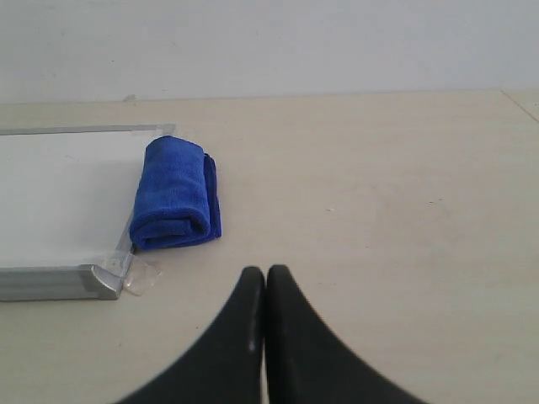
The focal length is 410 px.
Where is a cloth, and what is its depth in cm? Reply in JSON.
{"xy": [177, 214], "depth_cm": 37.0}
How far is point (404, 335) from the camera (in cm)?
30.6
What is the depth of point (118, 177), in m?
0.487
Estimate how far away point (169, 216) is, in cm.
37.1
